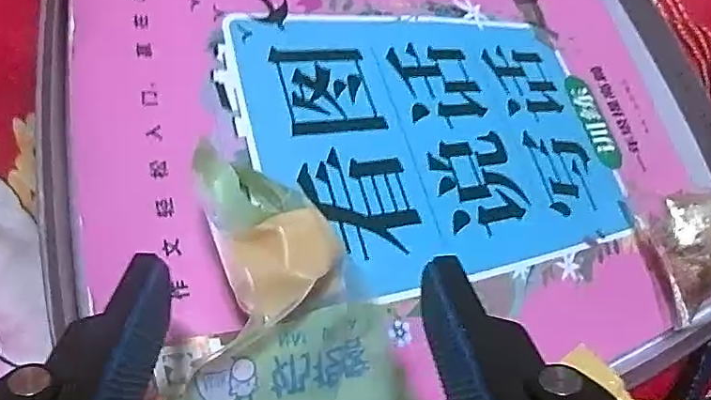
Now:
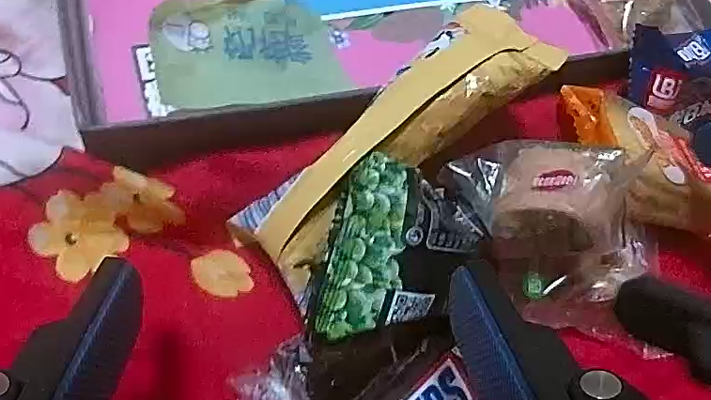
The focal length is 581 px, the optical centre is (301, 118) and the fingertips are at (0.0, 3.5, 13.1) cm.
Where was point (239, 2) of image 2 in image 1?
[293, 320]
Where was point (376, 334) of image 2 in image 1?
out of view
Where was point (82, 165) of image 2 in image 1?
out of view
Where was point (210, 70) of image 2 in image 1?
out of view
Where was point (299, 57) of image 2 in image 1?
[354, 370]
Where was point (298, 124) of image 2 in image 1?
out of view
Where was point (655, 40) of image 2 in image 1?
out of view
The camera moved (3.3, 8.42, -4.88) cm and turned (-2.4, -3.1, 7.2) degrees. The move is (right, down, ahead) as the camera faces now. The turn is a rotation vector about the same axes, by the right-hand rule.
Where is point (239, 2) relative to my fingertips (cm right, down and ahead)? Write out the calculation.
Match in image 1: (293, 320)
Lens distortion: small
Corrected for the turn = (293, 320) rotated by (2.4, 3.1, -7.2) degrees = (348, 291)
Parallax in y = 291 − 2 = 289 px
Pixels from centre = 291 − 118 = 173 px
Depth = (focal length × move down − pixels from centre × move ahead) / parallax = (581 × 8.42 − 173 × (-4.88)) / 289 = (4892.02 − (-844.24)) / 289 = 5736.26 / 289 = 19.8 cm
Right of the camera = (x − centre x) × depth / focal length = (239 − 301) × 19.8 / 581 = -2.1 cm
Down from the camera = (y − centre y) × depth / focal length = (2 − 118) × 19.8 / 581 = -4.0 cm
From the fingertips = (right, down, depth) − fingertips = (-2.1, -4.0, 19.8) − (0.0, 3.5, 13.1) = (-2.1, -7.5, 6.7) cm
Between the fingers? no
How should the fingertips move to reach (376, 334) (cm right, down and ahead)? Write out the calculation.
Match in image 1: out of view, so can't triangulate
Depth ≈ 14.1 cm
Right of the camera ≈ 1.9 cm
Down from the camera ≈ 5.5 cm
From the fingertips = (right, down, depth) − fingertips = (1.9, 5.5, 14.1) − (0.0, 3.5, 13.1) = (1.9, 2.0, 1.0) cm
Between the fingers? no
